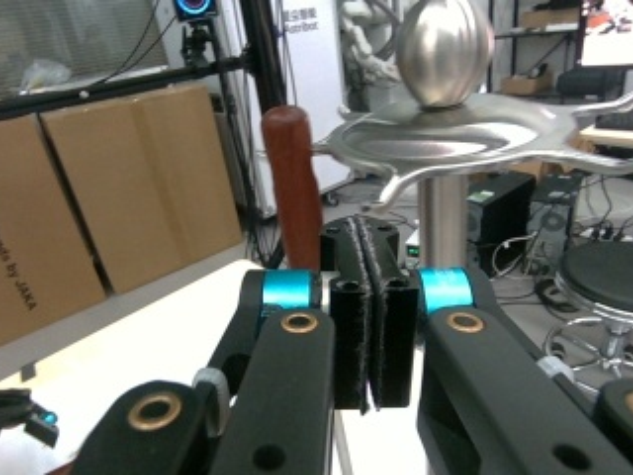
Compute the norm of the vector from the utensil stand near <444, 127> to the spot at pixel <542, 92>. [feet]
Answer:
10.8 feet
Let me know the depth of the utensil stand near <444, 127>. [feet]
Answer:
0.5 feet
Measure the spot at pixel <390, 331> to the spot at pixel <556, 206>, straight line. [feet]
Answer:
6.0 feet
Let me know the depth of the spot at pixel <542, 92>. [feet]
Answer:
9.6 feet
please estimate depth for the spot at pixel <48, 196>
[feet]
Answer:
6.1 feet
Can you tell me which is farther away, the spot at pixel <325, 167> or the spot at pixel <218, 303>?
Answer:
the spot at pixel <325, 167>
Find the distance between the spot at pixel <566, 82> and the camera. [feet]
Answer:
8.8 feet
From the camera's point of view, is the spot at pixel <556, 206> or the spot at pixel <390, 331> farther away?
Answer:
the spot at pixel <556, 206>
